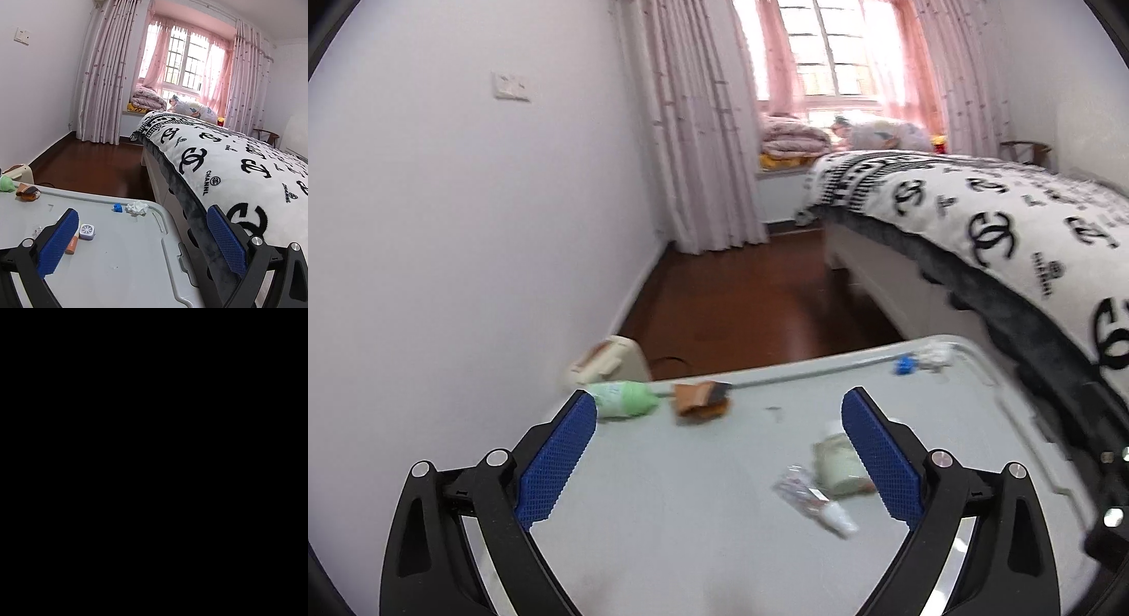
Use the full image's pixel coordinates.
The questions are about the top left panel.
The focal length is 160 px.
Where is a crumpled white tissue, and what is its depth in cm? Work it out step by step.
Position in the image: (137, 208)
Opposite edges: (125, 208), (148, 208)
Apparent size = 148 − 125 = 23 px
True size ≈ 6.1 cm
Distance = focal length × true size ÷ apparent size = 160 × 6.1 ÷ 23 = 42.4 cm
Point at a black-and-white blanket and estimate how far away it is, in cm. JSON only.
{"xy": [258, 171], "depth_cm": 31.0}
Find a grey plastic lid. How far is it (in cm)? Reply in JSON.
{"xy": [120, 260], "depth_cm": 27.6}
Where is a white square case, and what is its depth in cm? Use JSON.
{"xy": [87, 231], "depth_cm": 30.8}
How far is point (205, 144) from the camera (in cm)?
49.3
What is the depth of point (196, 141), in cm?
53.1
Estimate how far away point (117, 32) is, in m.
1.467
